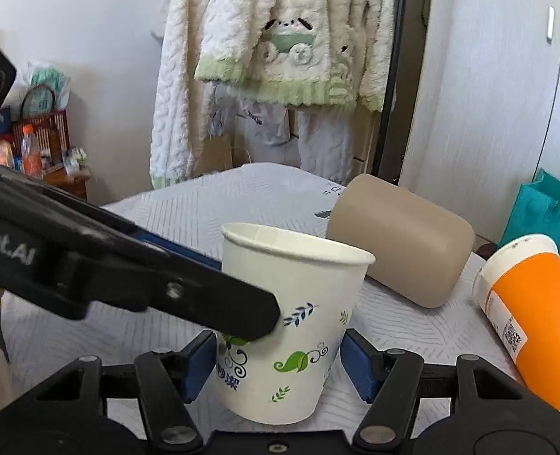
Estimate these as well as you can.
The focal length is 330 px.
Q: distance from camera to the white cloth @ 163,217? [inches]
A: roughly 13.0 inches
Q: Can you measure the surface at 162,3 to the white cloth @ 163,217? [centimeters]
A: roughly 128.7 centimeters
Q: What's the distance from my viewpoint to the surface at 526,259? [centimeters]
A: roughly 19.7 centimeters
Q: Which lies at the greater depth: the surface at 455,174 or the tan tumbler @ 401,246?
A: the surface at 455,174
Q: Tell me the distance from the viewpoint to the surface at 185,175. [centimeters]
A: roughly 95.8 centimeters
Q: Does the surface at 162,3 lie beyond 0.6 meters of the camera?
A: yes
